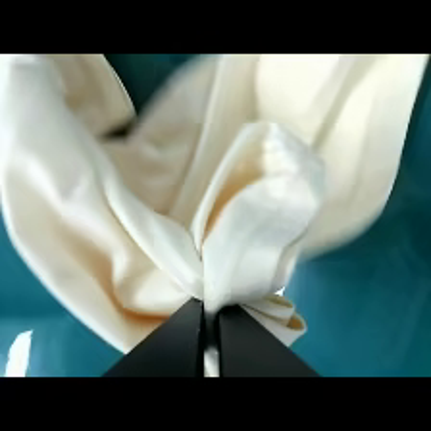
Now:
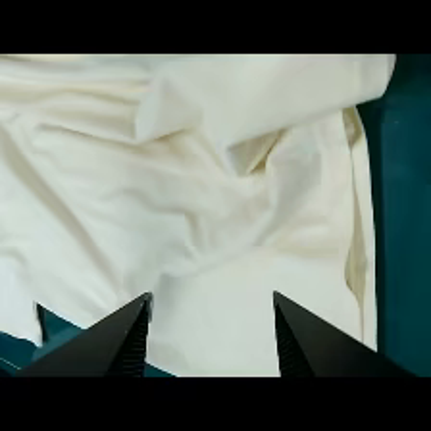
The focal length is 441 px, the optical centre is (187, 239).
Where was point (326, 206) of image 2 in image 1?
out of view
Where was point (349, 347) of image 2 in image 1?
on the gripper
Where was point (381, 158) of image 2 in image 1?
out of view
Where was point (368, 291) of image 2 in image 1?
out of view
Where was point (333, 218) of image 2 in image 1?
out of view
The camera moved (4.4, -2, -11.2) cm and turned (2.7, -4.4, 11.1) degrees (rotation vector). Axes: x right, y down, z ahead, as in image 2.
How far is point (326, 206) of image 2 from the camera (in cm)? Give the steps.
Same point in image 1: out of view, so can't triangulate
Depth by eye ≈ 31.6 cm
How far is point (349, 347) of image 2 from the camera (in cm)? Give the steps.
Same point in image 1: it moves with the camera, so can't triangulate
Depth by eye ≈ 12.4 cm
